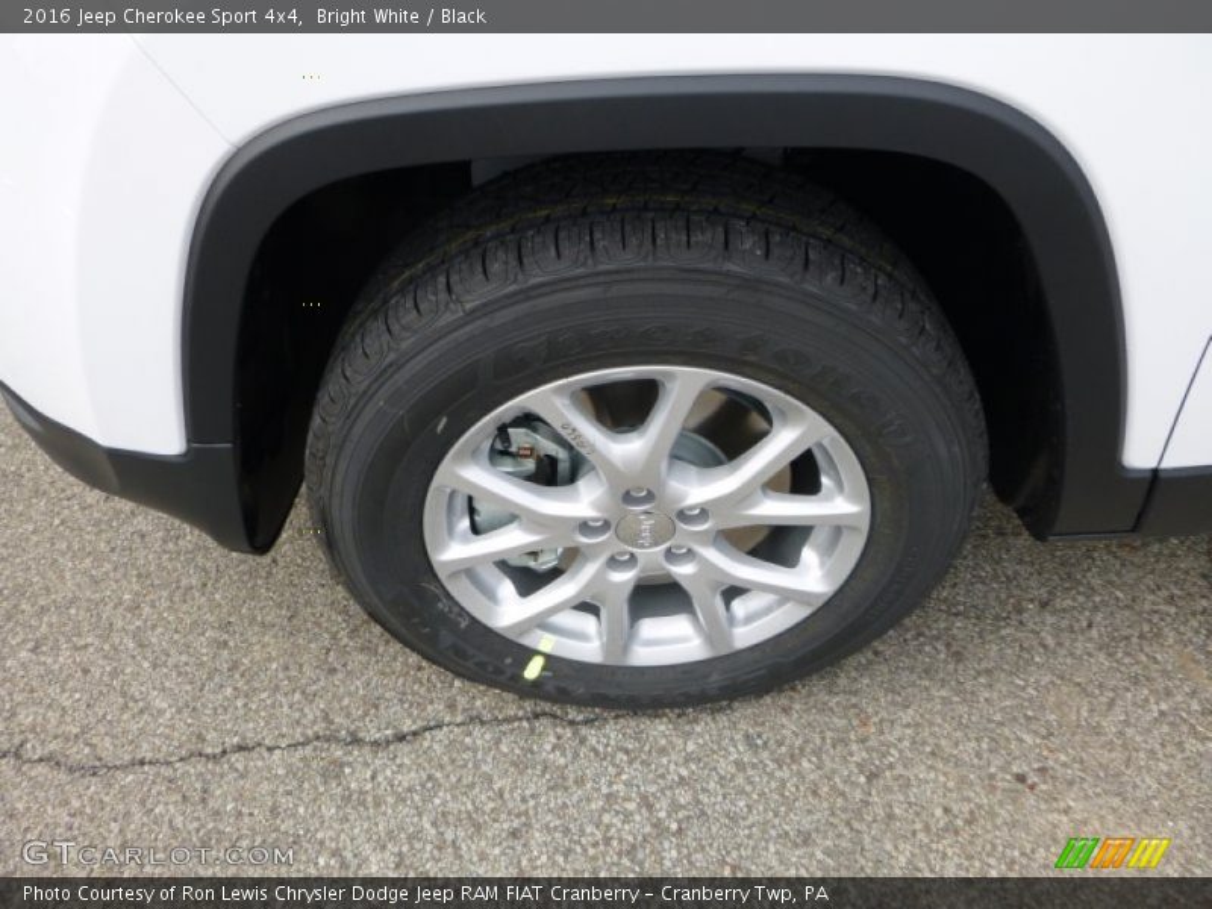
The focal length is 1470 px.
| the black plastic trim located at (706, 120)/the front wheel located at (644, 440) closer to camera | the black plastic trim |
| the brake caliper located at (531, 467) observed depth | 1.68 m |
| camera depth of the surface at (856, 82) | 1.32 m |
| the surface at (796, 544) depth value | 1.74 m |
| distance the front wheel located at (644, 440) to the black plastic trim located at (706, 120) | 0.37 m |
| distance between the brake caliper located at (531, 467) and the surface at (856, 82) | 0.59 m |
